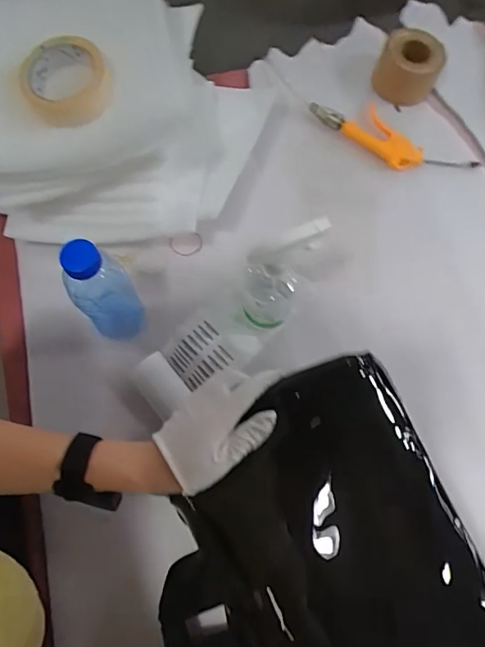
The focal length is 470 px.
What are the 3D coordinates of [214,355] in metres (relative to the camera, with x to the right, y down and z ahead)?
(-0.039, 0.044, 0.646)

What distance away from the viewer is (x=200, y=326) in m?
0.66

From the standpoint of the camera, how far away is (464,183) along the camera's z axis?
0.77 meters

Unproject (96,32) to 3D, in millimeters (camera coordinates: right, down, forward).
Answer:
(-211, -420, 671)

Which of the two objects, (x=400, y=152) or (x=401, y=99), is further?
(x=401, y=99)

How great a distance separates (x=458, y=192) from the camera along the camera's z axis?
0.76 metres

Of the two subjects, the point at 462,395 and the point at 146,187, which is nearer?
the point at 146,187

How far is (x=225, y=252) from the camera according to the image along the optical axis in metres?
0.73

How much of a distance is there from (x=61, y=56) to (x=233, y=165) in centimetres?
26.2

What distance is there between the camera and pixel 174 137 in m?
0.63

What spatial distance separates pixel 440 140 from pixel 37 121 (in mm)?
640

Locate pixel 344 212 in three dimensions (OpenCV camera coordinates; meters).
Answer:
(0.159, -0.173, 0.727)

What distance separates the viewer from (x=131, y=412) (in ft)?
2.15

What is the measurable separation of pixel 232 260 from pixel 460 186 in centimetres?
40.0

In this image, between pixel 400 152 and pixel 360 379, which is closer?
pixel 360 379

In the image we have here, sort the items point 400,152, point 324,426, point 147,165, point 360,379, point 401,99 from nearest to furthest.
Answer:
point 360,379
point 324,426
point 147,165
point 400,152
point 401,99

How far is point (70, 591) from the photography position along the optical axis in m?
0.60

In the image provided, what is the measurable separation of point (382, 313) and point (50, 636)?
0.62 metres

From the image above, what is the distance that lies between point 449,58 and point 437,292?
0.44 m

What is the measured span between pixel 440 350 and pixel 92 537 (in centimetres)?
56.1

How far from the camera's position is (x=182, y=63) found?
0.74 meters

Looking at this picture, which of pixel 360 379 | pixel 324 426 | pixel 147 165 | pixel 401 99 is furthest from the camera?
pixel 401 99

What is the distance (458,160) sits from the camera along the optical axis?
79.0 cm
